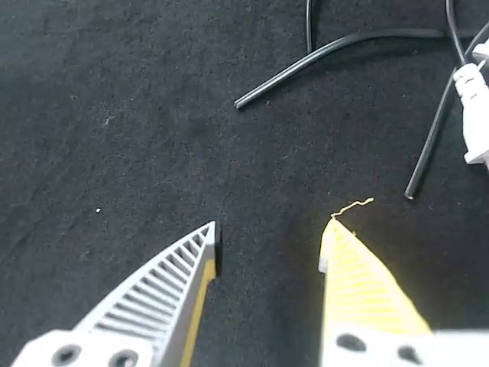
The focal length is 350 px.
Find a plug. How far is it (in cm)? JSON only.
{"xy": [471, 86], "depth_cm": 13.9}
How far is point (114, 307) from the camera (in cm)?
8.8
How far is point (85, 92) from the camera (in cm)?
19.9
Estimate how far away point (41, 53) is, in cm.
21.5
